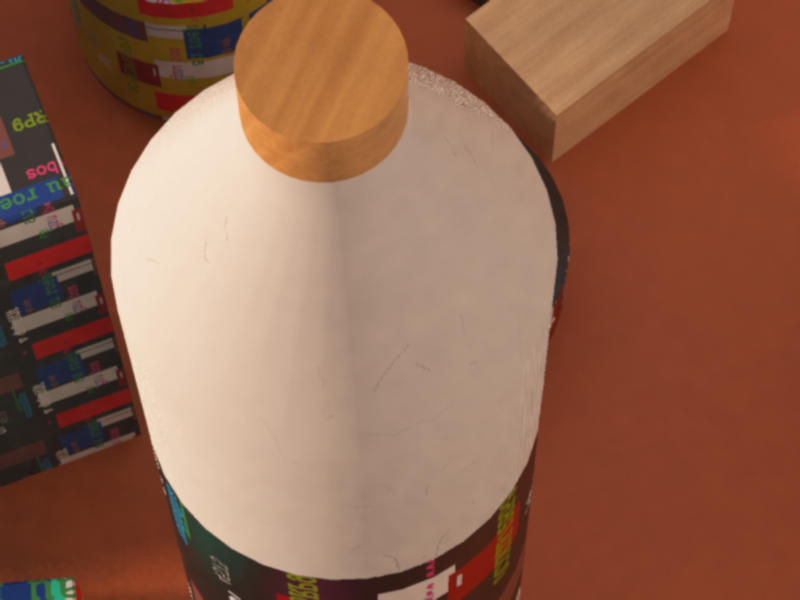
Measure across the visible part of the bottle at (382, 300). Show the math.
Physical span ~ 8.5 cm
Edges: (116, 300), (552, 300)
Span in pixels = 552 - 116 = 436 px
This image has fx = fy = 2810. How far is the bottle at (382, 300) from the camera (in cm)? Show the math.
Depth = focal length * physical span / span in pixels = 2810 * 8.5 / 436 = 54.8 cm
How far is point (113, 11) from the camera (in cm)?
76.4
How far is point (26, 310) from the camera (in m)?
0.683
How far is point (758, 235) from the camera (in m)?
0.809
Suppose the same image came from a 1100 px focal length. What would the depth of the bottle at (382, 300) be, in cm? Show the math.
Depth = focal length * physical span / span in pixels = 1100 * 8.5 / 436 = 21.4 cm
